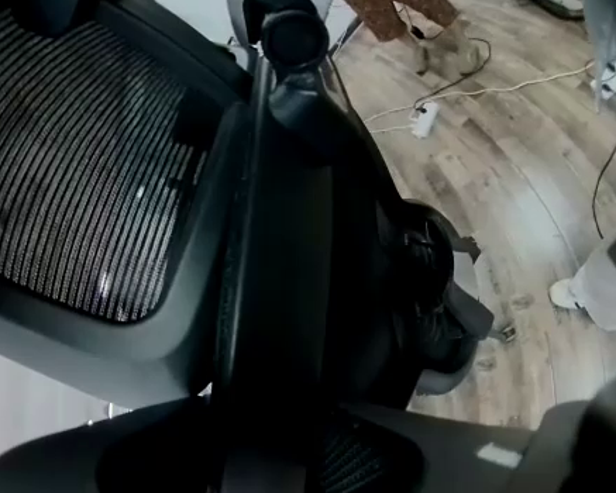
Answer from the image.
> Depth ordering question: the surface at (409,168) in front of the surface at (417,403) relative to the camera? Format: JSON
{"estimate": false}
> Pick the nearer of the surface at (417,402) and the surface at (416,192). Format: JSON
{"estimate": "surface at (417,402)"}
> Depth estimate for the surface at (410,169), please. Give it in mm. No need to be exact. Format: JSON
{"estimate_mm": 1248}
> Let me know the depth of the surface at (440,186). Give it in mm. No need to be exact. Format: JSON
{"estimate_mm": 1097}
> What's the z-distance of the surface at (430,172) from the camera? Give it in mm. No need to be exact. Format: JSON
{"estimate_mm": 1155}
